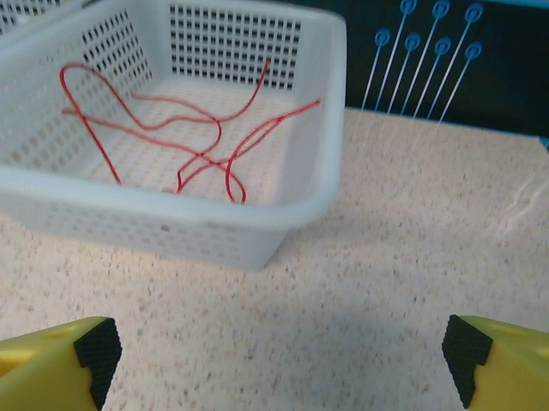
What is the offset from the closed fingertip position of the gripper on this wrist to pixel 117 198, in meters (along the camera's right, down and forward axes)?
(-0.077, -0.040, 0.066)

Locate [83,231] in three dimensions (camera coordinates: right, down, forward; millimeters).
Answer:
(-134, 16, 233)

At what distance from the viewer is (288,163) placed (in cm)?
32.8

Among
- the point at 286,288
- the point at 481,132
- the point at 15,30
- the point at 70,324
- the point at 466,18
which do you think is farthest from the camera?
the point at 481,132

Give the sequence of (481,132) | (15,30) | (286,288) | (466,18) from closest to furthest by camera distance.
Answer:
1. (286,288)
2. (15,30)
3. (466,18)
4. (481,132)

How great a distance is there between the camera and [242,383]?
0.204 metres

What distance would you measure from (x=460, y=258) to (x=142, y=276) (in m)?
0.260

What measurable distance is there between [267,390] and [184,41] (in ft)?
1.336

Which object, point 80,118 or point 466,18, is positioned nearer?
point 80,118

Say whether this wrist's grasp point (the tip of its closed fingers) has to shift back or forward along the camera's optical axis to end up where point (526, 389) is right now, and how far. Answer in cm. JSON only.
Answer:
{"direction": "back", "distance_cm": 2.8}

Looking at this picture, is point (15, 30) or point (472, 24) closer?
point (15, 30)

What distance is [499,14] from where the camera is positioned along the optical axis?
1.223 ft

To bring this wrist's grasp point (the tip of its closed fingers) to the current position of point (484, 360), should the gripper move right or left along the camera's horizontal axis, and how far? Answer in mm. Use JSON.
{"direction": "right", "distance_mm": 47}

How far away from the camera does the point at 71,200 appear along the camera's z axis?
0.160 m

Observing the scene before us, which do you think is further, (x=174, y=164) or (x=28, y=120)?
(x=174, y=164)

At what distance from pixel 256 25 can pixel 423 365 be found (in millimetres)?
392

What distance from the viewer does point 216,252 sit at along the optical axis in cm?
22.2

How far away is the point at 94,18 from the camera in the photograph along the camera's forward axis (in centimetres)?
33.6

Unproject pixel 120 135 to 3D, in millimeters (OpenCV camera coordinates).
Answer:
(-166, -78, 357)

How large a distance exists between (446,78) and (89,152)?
0.430 m

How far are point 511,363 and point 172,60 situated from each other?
1.544 ft

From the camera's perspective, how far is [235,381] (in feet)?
0.670

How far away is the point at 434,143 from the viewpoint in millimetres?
408

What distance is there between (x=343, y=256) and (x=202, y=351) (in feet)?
0.432

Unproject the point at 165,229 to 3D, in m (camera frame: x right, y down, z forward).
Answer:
(-0.067, 0.013, 0.203)

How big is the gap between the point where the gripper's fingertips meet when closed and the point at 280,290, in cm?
15.9

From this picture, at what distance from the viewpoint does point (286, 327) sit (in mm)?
231
